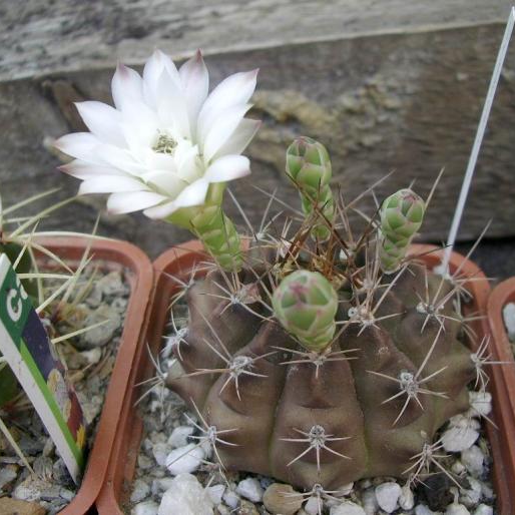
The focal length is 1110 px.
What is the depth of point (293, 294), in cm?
21.8
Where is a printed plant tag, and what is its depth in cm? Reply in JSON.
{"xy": [34, 363], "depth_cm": 24.6}
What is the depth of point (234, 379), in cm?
25.7
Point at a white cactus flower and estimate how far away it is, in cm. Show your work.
Position in the image: (163, 136)
Endpoints: (71, 174), (251, 94)
Size in the image = sqrt((251 - 71)^2 + (174 - 94)^2) = 197 px
Physical size: about 4.2 cm
Distance from the camera = focal length * physical size / size in the image = 1110 * 4.2 / 197 = 23.7 cm
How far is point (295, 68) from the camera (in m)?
0.340
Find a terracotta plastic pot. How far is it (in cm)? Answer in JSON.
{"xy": [513, 384], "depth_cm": 29.6}
